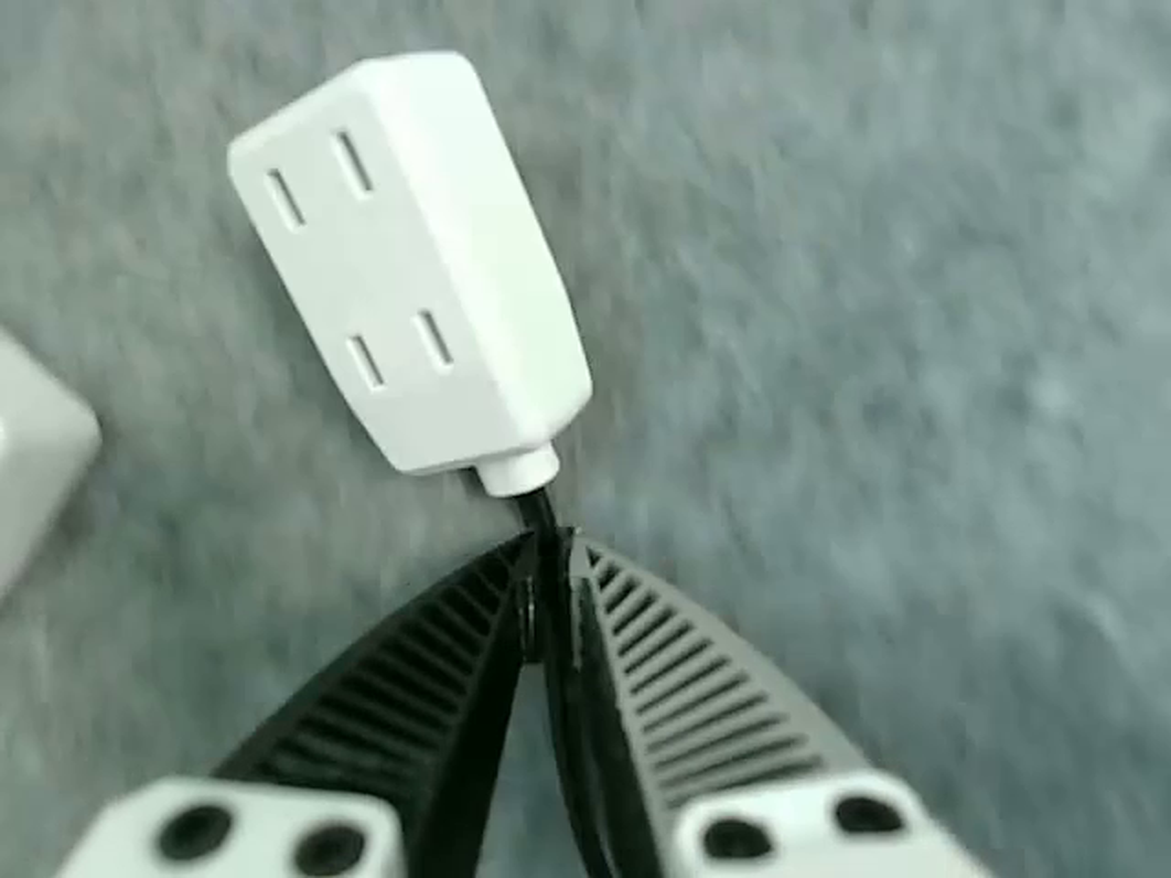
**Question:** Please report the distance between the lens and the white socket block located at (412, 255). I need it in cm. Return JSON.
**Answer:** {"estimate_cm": 11.4}

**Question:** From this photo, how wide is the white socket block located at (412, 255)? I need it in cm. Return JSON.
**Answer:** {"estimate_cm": 3.8}

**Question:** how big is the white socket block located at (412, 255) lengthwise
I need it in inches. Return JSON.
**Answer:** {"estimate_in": 2.5}

